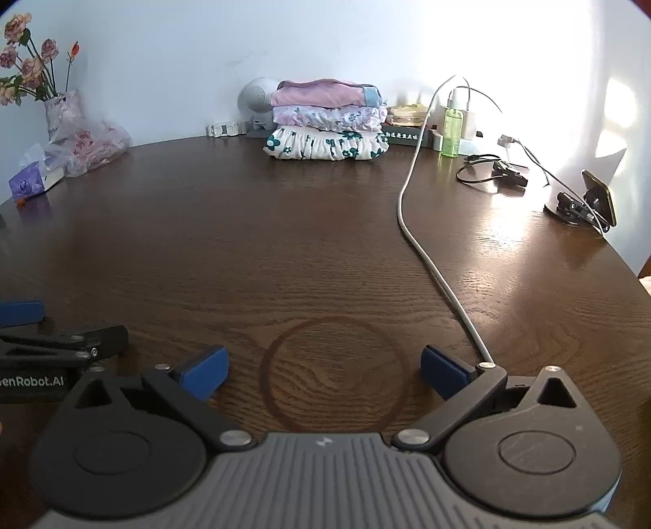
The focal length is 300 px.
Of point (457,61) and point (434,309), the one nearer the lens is point (434,309).
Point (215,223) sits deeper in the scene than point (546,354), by 5.1 in.
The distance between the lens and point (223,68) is 21.8 in.
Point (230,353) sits 6.5 in from the camera.
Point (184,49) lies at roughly 20.6 in from the camera.
